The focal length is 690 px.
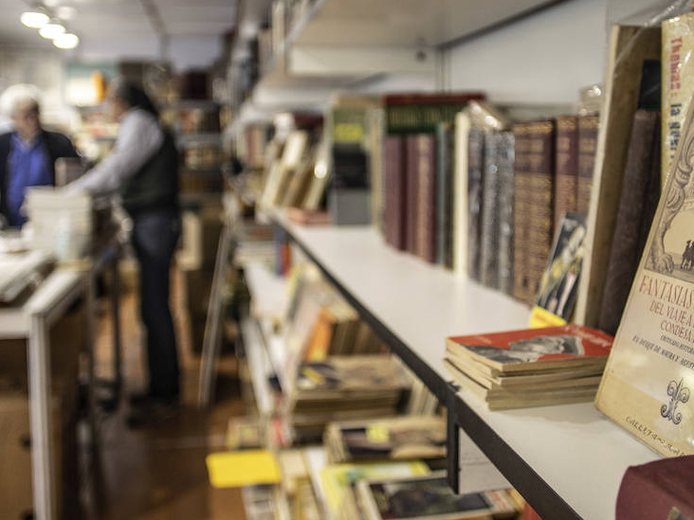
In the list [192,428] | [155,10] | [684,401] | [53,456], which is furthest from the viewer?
[155,10]

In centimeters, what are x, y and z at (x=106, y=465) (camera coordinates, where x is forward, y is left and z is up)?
(304, 101, -86)

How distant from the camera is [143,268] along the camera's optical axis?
12.1 ft

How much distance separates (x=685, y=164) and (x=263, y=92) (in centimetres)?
309

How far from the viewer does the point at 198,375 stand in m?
4.20

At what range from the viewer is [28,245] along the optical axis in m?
2.67

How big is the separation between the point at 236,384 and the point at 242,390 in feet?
0.50

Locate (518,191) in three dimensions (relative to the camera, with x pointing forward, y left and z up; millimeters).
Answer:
(942, -237, 95)

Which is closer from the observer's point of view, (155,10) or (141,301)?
(141,301)

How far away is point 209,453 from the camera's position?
317 cm

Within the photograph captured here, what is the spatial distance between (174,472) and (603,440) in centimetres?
270

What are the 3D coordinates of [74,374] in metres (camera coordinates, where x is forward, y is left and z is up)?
(2.61, 0.99, -0.41)

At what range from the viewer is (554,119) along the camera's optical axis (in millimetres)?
849

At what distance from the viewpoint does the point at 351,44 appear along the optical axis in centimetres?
190

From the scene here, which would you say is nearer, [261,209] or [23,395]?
[23,395]

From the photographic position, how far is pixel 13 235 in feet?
10.9

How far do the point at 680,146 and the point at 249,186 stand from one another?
376 centimetres

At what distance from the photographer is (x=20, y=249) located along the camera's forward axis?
2668mm

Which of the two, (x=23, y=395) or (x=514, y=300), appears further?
(x=23, y=395)

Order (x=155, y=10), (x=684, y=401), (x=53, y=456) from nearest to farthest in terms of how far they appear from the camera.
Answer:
(x=684, y=401)
(x=53, y=456)
(x=155, y=10)

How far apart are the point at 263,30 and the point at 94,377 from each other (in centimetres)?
183

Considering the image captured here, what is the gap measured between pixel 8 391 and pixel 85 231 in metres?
0.63

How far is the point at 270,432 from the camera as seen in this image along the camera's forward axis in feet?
7.68
